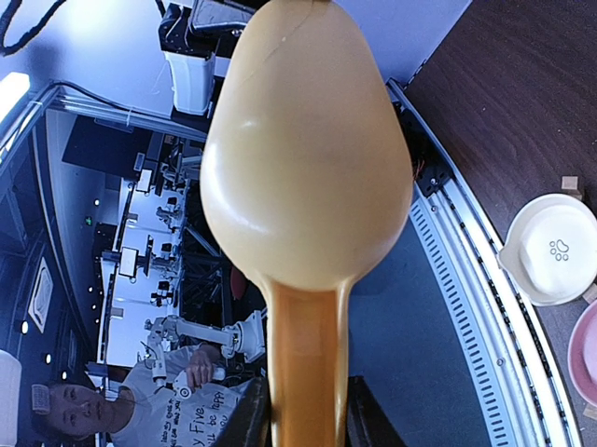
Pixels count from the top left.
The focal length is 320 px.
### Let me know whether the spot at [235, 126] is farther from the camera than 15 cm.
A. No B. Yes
A

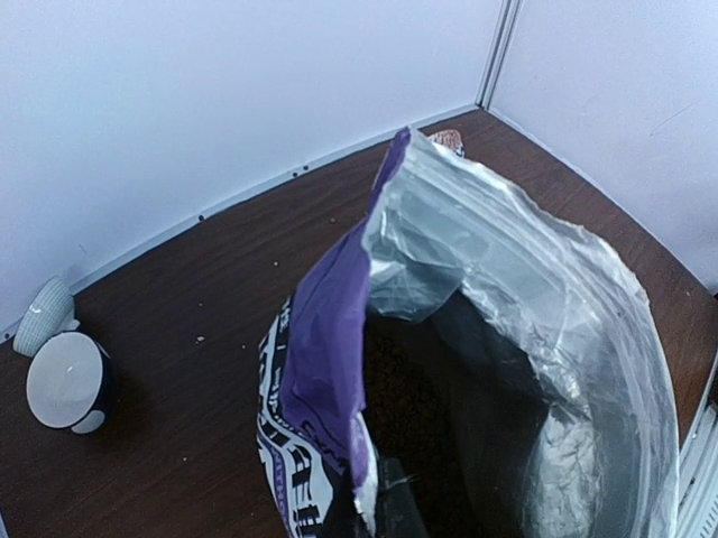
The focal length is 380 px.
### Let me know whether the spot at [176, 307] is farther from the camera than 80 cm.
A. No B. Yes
A

